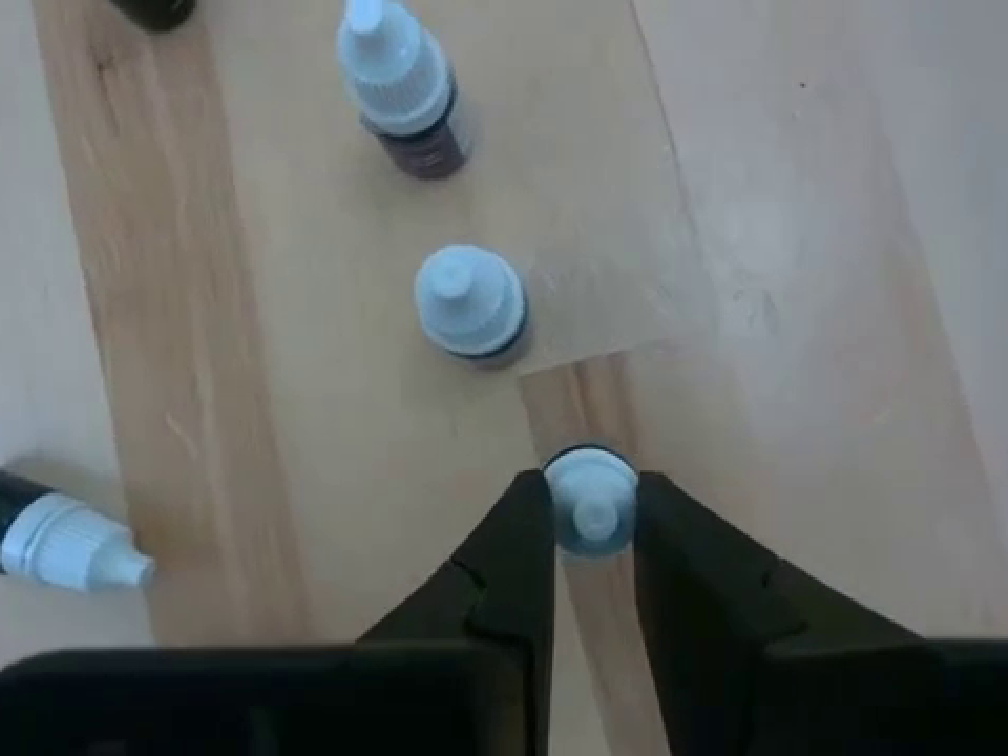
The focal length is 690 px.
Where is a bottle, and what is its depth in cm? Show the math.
Position in the image: (393, 64)
Opposite edges: (360, 107), (446, 63)
Size in the image = sqrt((446 - 360)^2 + (107 - 63)^2) = 97 px
True size ≈ 1.6 cm
Depth = focal length * true size / size in the image = 690 * 1.6 / 97 = 11.4 cm
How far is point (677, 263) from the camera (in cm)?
14.3
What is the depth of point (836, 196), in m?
0.141
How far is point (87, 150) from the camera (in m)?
0.154
